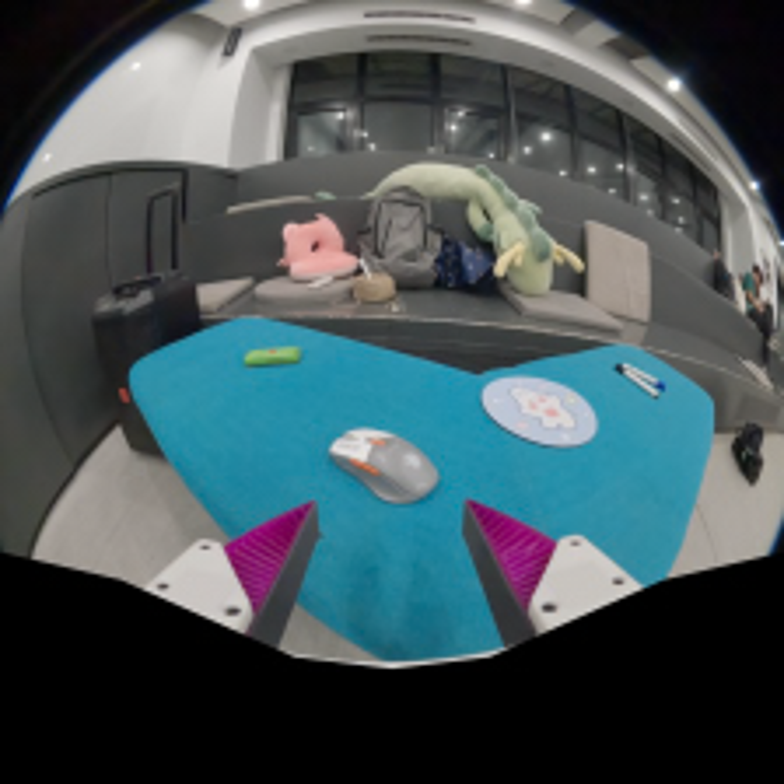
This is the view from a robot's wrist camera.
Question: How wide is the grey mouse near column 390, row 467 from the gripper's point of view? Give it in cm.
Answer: 5.5 cm.

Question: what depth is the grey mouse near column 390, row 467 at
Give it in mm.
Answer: 304 mm.

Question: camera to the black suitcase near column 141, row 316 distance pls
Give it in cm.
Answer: 58.9 cm.

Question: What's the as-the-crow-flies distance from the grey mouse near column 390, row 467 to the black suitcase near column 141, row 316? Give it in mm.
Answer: 777 mm.

